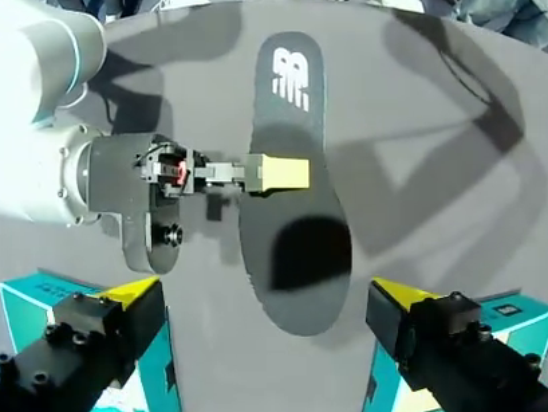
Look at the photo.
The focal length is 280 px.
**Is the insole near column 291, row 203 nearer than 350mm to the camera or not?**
Yes.

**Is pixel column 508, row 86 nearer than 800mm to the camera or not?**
Yes.

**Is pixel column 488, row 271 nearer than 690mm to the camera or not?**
Yes.

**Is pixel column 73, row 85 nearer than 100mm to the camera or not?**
No.

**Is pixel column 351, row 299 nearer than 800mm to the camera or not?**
Yes.

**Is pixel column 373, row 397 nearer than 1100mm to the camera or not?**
Yes.

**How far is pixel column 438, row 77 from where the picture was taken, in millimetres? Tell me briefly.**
Somewhere near 451mm.

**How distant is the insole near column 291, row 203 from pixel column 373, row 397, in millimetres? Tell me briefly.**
I get 458mm.

